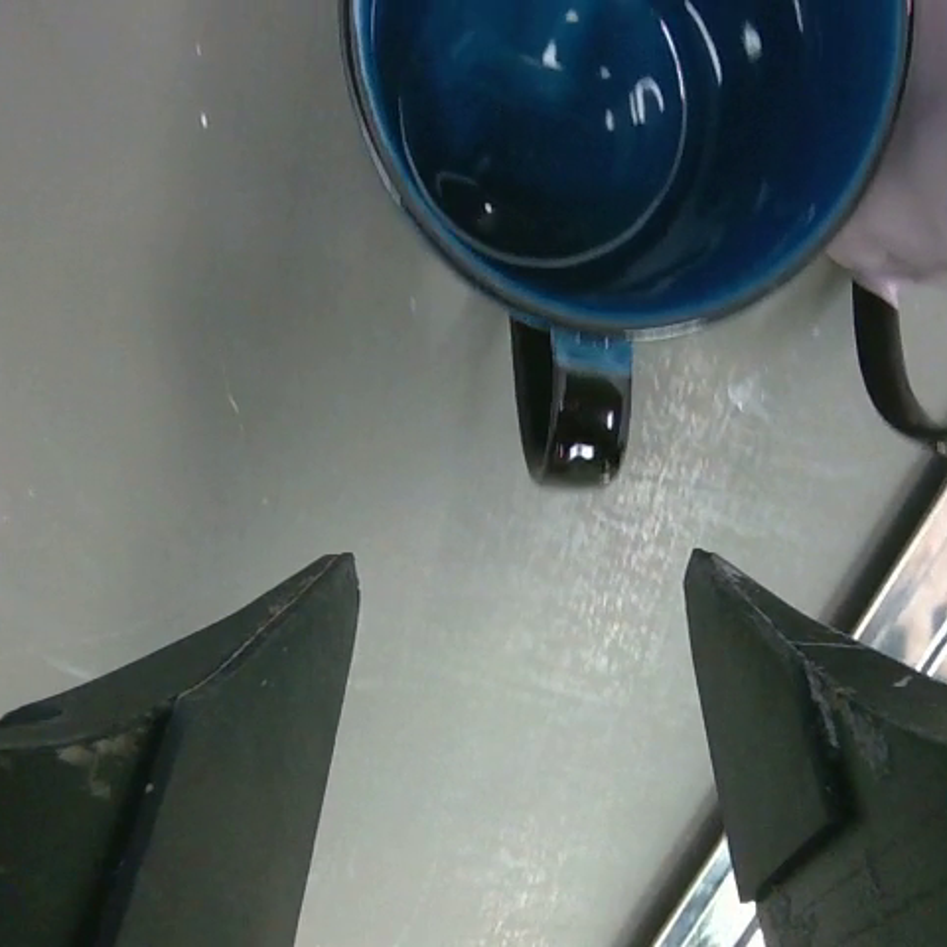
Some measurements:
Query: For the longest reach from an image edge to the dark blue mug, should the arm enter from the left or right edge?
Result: left
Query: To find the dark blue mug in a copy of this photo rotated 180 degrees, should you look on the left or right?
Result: left
